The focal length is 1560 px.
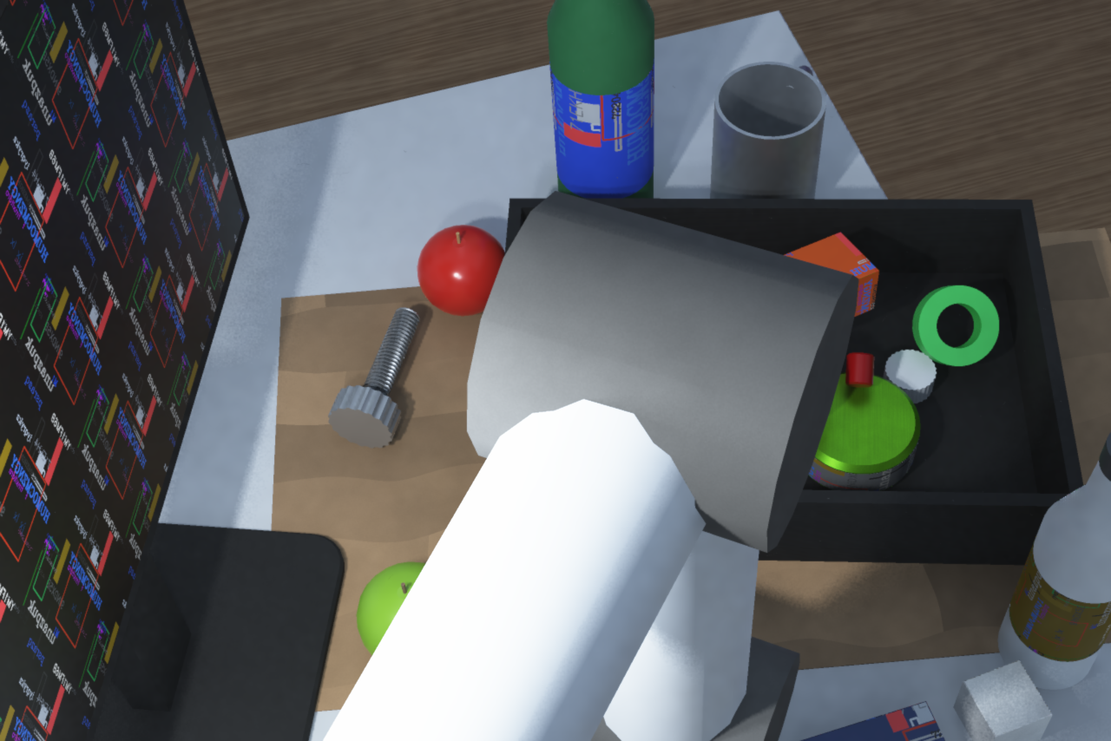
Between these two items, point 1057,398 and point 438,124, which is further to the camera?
point 438,124

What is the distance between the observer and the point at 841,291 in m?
0.522

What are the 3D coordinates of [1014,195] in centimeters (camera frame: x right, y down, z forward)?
(72.9, -27.8, 247.3)

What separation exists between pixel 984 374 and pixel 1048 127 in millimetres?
1569

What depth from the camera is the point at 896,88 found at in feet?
8.629

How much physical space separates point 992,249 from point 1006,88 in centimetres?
156.8

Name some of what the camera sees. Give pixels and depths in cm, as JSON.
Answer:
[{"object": "bolt", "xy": [372, 402], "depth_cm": 108.4}, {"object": "block", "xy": [1002, 705], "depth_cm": 93.7}]

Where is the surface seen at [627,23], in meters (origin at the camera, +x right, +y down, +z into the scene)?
(0.050, -0.239, 1.072)

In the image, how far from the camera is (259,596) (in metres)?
1.038

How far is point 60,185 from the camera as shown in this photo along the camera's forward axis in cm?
75.8

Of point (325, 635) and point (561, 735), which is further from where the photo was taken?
point (325, 635)

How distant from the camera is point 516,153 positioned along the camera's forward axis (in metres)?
1.286

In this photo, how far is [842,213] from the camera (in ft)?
3.726

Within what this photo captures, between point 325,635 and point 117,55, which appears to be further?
point 325,635

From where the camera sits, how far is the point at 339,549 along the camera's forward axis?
1058 mm

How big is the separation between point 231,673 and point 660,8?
2003mm

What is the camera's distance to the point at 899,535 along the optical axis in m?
1.013

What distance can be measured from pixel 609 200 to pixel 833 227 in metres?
0.167
